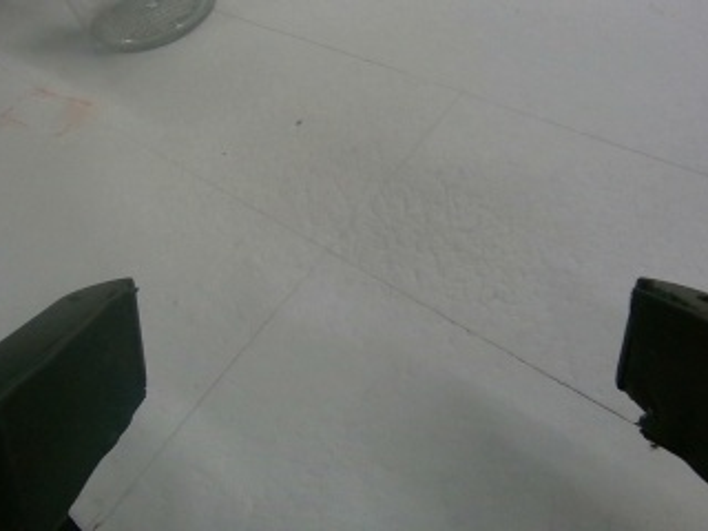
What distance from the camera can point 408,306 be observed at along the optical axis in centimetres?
15.4

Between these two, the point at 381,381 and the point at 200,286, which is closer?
the point at 381,381

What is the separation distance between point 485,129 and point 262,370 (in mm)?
124

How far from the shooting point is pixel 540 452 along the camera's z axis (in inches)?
5.07

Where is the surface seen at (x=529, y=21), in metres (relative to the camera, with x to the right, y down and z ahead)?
(0.080, -0.111, 0.221)

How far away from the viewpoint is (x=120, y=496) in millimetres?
135

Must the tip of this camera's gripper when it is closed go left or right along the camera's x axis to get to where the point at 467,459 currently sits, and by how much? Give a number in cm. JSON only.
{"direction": "right", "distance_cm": 2.6}

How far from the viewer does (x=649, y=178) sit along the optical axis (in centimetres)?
16.9

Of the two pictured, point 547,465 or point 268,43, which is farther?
point 268,43

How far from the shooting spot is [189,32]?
0.823ft

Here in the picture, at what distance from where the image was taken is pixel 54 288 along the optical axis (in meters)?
0.174

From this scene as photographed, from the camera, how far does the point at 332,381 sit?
0.473ft

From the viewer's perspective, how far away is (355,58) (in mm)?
221

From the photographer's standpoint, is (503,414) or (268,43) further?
(268,43)

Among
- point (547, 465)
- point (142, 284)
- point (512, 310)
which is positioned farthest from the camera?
point (142, 284)

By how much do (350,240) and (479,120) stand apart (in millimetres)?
74

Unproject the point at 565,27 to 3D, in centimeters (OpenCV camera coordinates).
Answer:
(9.3, -10.5, 21.6)

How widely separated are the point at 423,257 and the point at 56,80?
0.713 feet

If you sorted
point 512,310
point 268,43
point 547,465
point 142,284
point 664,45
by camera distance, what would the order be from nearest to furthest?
point 547,465 → point 512,310 → point 142,284 → point 664,45 → point 268,43

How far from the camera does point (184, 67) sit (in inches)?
9.21

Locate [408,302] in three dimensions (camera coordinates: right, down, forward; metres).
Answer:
(0.017, 0.012, 0.155)

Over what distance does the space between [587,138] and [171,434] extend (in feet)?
0.581

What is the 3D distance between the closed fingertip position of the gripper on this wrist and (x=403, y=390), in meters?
0.041

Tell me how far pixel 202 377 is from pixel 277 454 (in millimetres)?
35

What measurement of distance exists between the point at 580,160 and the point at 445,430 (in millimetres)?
110

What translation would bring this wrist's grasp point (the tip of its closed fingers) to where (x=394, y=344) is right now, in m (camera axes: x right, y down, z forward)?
(0.008, 0.016, 0.036)

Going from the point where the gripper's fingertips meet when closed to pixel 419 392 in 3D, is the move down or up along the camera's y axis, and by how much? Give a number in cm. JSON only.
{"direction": "down", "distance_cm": 2.8}
